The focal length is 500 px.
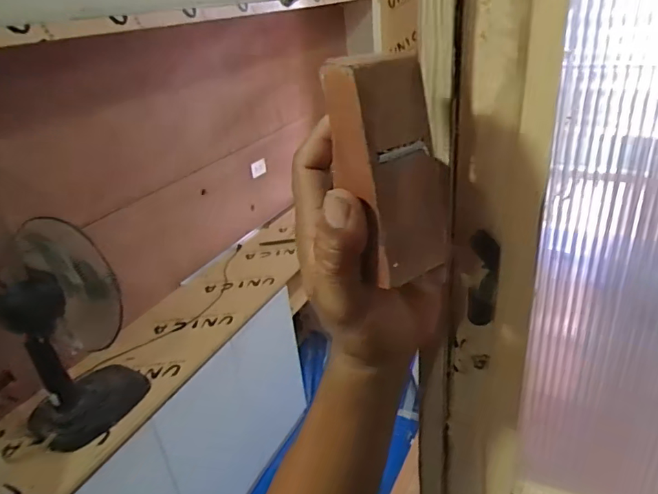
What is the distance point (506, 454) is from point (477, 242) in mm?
183

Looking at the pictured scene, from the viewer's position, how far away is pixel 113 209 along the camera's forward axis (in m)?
1.974

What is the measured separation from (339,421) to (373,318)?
0.102m

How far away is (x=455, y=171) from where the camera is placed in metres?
0.290

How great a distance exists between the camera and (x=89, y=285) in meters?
1.305

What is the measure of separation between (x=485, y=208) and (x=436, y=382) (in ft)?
0.462

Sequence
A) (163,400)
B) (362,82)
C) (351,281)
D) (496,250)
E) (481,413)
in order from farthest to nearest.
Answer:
1. (163,400)
2. (481,413)
3. (496,250)
4. (351,281)
5. (362,82)

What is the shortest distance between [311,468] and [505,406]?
146 mm

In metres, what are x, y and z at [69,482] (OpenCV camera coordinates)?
(-0.681, 0.621, 1.342)

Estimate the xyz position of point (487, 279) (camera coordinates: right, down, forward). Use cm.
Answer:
(10.3, 2.1, 31.7)

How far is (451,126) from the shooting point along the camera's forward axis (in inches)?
10.84

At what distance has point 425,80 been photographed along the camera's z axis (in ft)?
0.878

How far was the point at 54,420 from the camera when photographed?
1476mm

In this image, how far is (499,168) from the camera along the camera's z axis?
280mm

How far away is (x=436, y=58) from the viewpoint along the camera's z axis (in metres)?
0.261

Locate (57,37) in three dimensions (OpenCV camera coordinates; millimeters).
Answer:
(-742, -574, 1399)

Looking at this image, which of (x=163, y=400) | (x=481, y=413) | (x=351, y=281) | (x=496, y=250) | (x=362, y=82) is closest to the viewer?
(x=362, y=82)

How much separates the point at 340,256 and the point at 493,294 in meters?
0.137

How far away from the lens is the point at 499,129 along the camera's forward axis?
10.67 inches

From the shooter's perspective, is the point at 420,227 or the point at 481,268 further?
the point at 481,268

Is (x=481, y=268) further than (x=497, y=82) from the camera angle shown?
Yes

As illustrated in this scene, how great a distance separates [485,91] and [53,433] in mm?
1622

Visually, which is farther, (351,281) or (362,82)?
(351,281)
